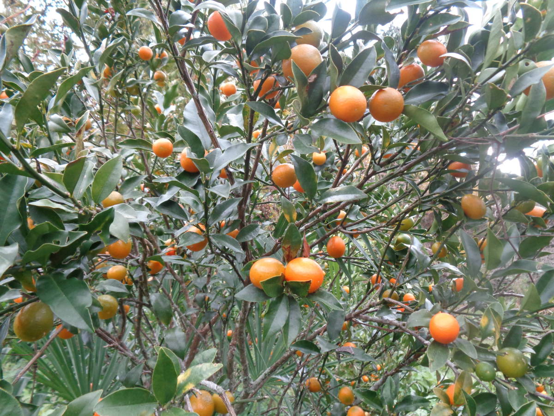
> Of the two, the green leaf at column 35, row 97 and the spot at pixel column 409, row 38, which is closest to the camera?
green leaf at column 35, row 97
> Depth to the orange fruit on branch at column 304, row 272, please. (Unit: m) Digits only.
0.298
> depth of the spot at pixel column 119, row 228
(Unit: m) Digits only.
0.303
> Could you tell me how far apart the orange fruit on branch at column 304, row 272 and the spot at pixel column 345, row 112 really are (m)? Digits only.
0.130
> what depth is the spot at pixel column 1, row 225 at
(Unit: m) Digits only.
0.267
